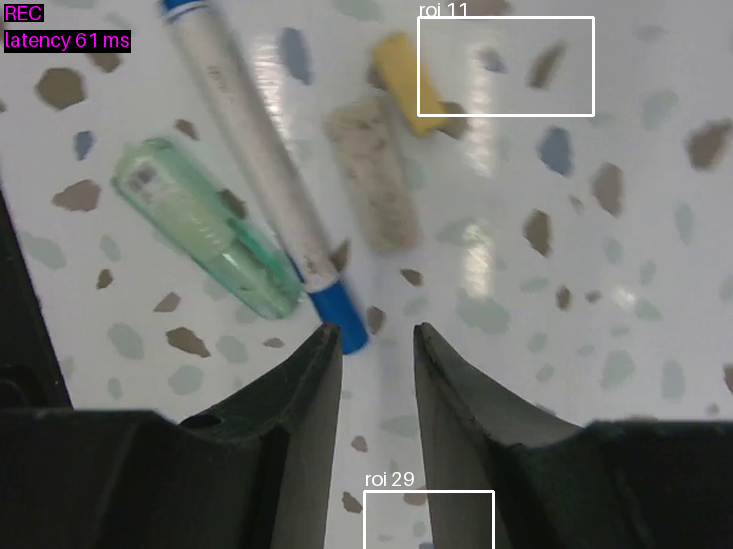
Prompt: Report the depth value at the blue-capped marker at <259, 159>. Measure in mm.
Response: 174mm, roughly.

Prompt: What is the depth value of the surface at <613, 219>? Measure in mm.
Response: Roughly 186mm from the viewpoint.

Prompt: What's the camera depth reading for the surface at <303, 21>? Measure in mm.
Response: 168mm or so.

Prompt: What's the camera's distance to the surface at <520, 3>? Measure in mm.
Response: Somewhere near 162mm.

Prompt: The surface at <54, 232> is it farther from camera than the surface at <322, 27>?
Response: Yes.

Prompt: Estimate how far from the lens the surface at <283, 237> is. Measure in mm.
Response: Somewhere near 181mm.

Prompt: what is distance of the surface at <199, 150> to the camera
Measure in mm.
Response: I'd estimate 185mm.

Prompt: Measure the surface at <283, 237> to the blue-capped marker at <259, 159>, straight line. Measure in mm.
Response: My estimate is 30mm.

